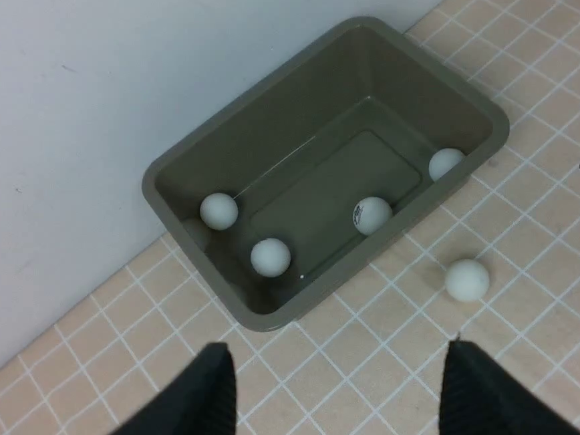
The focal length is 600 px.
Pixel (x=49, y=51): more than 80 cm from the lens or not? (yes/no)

No

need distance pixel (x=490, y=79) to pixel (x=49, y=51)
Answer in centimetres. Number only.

44.9

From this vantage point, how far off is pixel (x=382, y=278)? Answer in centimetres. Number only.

58.8

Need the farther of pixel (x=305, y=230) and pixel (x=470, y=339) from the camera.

pixel (x=305, y=230)

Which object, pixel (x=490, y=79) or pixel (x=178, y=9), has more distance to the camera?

pixel (x=490, y=79)

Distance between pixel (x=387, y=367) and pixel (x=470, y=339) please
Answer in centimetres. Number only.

7.9

